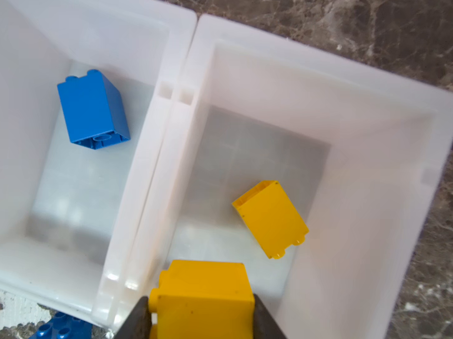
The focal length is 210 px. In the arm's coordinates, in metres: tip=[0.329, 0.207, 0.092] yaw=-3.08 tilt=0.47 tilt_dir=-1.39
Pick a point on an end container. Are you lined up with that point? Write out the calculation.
End container: pixel (322, 66)
Where the gripper would land: (195, 307)
Offset right in the picture ≈ 0.054 m
Offset up in the picture ≈ 0.099 m
Picture right, in the arm's axes = (cos(yaw), sin(yaw)) = (cos(-3.08), sin(-3.08)) = (-0.998, -0.062)
Picture up, in the arm's axes = (-sin(yaw), cos(yaw)) = (0.062, -0.998)
Move = offset right * picture right + offset up * picture up = 0.054 * (-0.998, -0.062) + 0.099 * (0.062, -0.998) = (-0.048, -0.102) m
Goal = tip + move = (0.329, 0.207) + (-0.048, -0.102) = (0.281, 0.105) m
Distance to move = sqrt((-0.048)^2 + (-0.102)^2) = 0.113 m
Lined up (within 0.02 m)? 0.113 >= 0.02, so no
